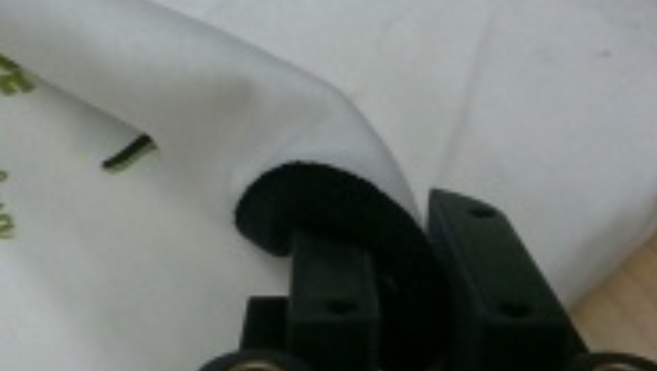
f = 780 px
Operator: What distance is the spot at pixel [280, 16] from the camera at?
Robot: 16.5 centimetres.
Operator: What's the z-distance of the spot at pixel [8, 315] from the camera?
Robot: 14.4 centimetres.
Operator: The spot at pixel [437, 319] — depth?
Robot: 8.8 centimetres.
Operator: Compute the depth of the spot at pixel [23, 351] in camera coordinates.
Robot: 13.9 centimetres.
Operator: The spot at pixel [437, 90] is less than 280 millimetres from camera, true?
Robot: Yes.
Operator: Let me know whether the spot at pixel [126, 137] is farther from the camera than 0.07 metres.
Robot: Yes.
